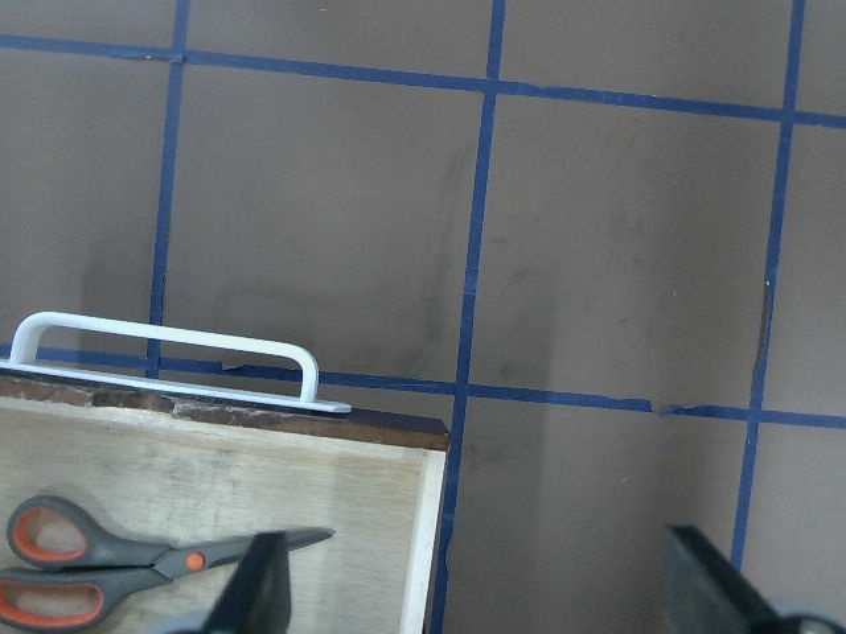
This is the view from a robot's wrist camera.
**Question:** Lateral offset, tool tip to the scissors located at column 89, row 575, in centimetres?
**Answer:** 20.8 cm to the left

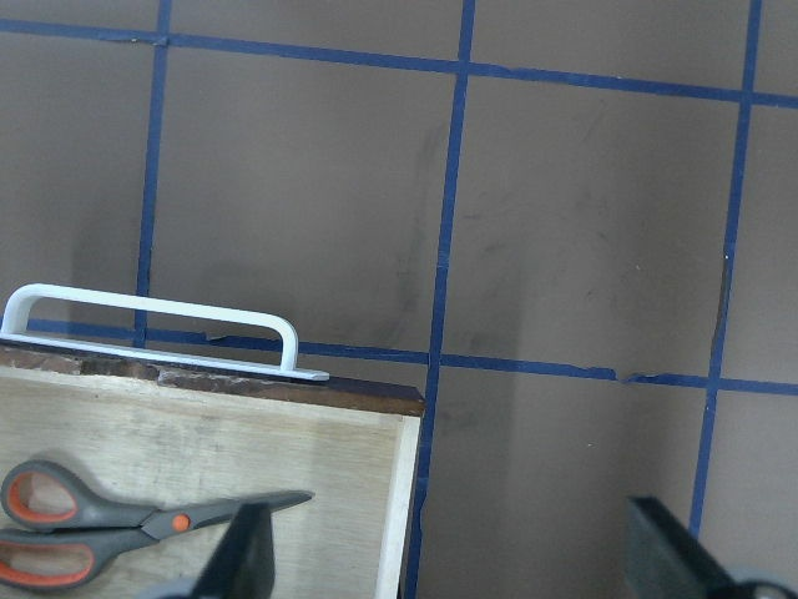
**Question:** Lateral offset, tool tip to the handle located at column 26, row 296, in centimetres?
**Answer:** 22.7 cm to the left

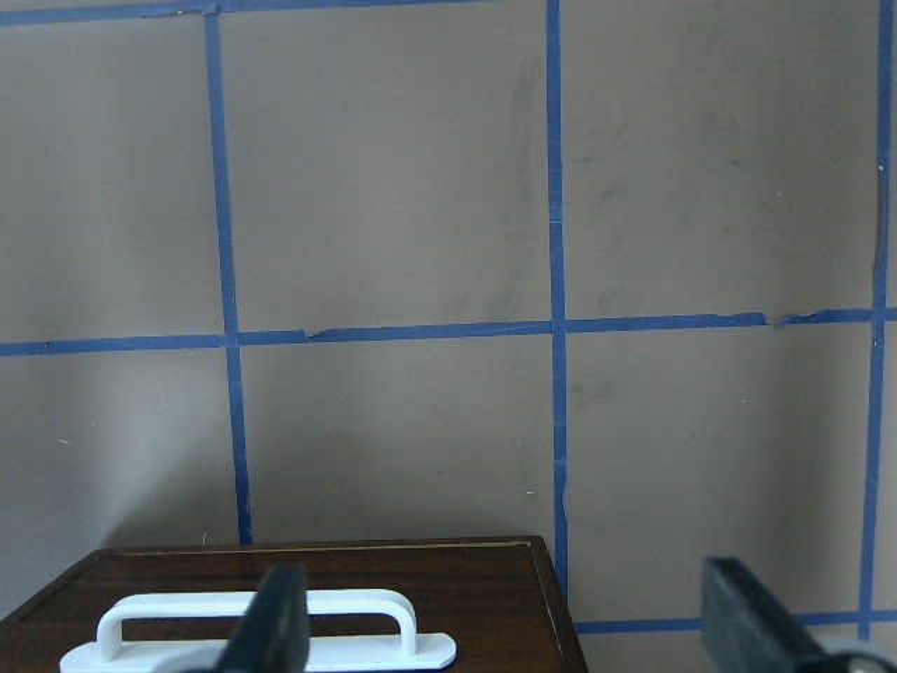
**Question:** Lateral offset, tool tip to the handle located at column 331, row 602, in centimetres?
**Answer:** 7.4 cm to the left

